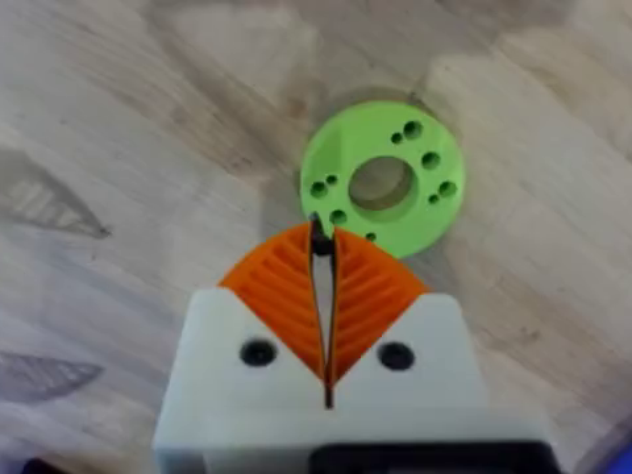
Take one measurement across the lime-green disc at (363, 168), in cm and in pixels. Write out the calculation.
Real span ≈ 8.8 cm
Edge pixels: (307, 151), (461, 199)
Apparent span = √((461 − 307)² + (199 − 151)²) = 161 px
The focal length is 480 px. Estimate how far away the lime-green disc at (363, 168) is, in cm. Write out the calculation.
Distance = focal length × real span / apparent span = 480 × 8.8 / 161 = 26.2 cm
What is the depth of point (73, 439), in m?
0.353
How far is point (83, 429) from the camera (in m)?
0.350
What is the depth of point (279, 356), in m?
0.143
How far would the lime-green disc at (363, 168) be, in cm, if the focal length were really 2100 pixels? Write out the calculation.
Distance = focal length × real span / apparent span = 2100 × 8.8 / 161 = 114.8 cm
